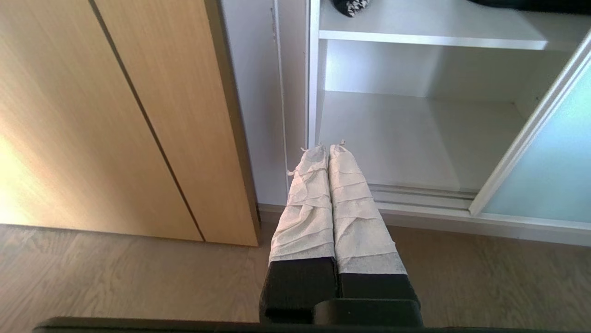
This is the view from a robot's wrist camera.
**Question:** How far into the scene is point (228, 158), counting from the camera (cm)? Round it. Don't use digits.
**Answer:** fifty-eight centimetres

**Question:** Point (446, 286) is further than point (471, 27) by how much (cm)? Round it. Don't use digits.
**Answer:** sixteen centimetres

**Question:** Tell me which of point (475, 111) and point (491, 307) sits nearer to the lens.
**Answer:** point (491, 307)

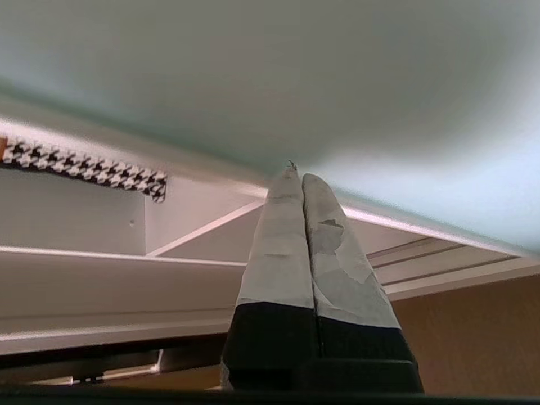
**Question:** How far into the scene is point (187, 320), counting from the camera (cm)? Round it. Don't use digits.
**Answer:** sixty-one centimetres

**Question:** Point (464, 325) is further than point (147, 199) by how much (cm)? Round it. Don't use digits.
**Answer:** twelve centimetres

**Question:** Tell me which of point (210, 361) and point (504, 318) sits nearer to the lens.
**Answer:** point (504, 318)

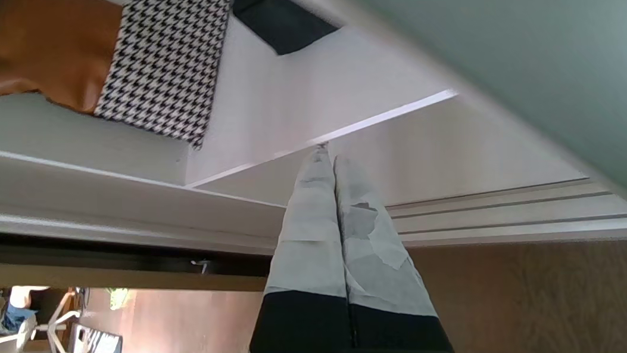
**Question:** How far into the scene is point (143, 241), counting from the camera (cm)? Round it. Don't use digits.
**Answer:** seventy-nine centimetres

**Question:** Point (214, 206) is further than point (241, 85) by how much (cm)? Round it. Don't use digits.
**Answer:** eighteen centimetres

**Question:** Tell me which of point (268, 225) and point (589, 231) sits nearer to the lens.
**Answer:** point (589, 231)

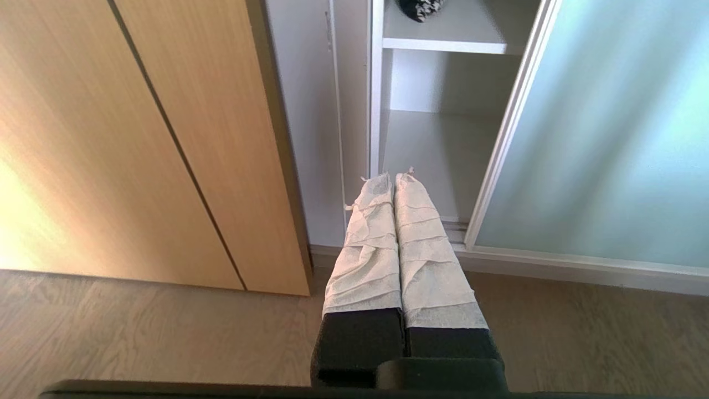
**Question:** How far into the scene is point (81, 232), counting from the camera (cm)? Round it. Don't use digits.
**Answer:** seventy-four centimetres

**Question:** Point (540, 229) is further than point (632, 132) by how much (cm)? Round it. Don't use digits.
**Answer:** twenty centimetres

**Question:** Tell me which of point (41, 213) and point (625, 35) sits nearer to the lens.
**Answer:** point (625, 35)

